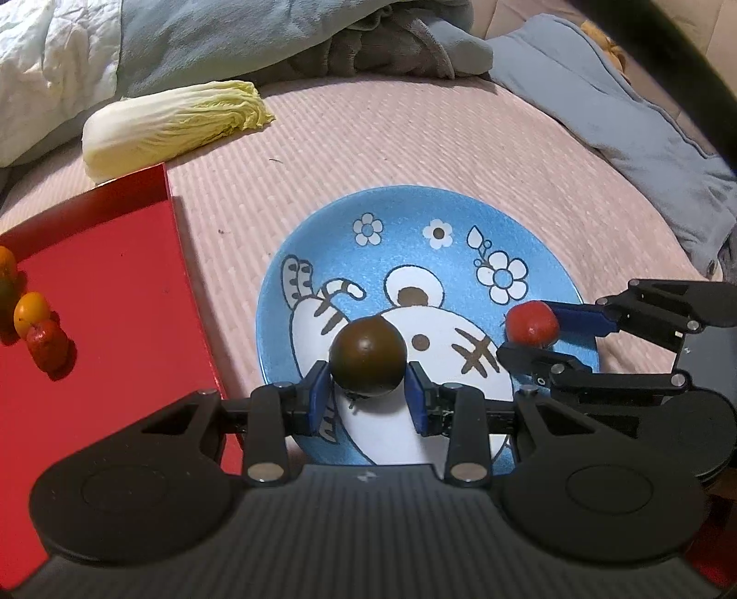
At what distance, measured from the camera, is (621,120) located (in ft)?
1.309

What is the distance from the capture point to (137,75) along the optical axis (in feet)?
0.886

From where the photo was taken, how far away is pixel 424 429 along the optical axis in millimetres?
107

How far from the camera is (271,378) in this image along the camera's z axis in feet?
0.476

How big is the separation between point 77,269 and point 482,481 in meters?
0.284

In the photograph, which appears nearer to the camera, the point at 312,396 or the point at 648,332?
the point at 312,396

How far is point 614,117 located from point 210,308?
62.5 cm

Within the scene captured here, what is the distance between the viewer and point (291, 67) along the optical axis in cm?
41.7

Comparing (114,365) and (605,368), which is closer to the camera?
(114,365)

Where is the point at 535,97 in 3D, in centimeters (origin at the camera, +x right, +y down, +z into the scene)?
(29.4, -33.8, 48.4)

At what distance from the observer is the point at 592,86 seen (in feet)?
1.505

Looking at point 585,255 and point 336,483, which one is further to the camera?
point 585,255

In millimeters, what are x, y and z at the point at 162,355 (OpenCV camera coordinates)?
(-118, 37, 170)

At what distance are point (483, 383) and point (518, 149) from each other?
31.6 cm

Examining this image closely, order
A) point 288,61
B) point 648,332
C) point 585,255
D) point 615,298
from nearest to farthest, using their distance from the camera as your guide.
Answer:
point 648,332 < point 615,298 < point 585,255 < point 288,61

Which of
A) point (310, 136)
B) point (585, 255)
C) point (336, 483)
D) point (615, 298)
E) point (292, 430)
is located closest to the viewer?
point (336, 483)

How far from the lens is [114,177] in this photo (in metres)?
0.246

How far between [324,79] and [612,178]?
1.435ft

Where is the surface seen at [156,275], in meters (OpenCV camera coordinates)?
(-0.143, -0.010, 0.201)

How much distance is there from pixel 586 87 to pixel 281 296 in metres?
0.649

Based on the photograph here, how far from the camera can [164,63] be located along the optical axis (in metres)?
0.279

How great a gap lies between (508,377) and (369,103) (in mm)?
359

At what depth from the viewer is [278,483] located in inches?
2.36
